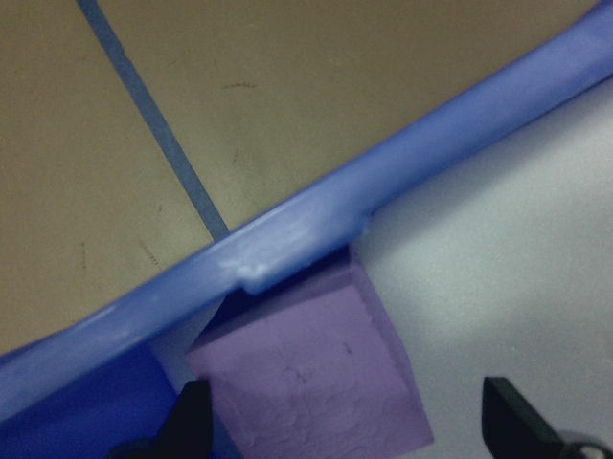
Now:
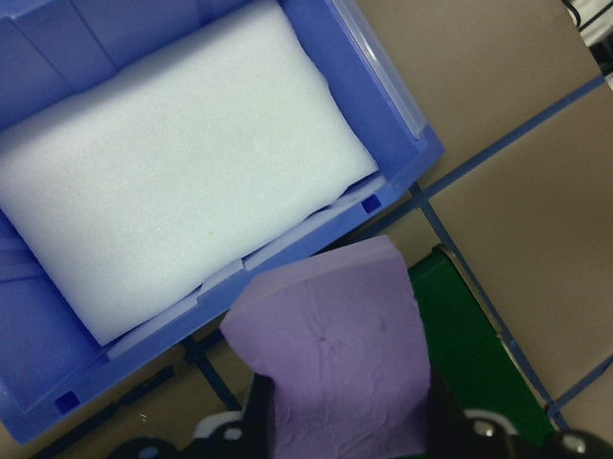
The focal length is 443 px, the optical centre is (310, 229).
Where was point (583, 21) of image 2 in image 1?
out of view
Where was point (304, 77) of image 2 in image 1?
out of view
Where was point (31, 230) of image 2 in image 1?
out of view
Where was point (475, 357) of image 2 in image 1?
out of view
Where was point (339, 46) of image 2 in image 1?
out of view
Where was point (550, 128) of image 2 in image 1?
out of view
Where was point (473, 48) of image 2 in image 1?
out of view
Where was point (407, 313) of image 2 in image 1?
moved
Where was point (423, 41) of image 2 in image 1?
out of view
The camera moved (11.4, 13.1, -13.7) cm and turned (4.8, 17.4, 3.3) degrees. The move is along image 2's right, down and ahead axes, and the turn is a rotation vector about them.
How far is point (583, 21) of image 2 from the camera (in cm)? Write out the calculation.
In image 1: out of view, so can't triangulate
Depth by eye ≈ 44.1 cm
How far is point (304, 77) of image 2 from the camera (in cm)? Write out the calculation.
In image 1: out of view, so can't triangulate
Depth by eye ≈ 36.1 cm
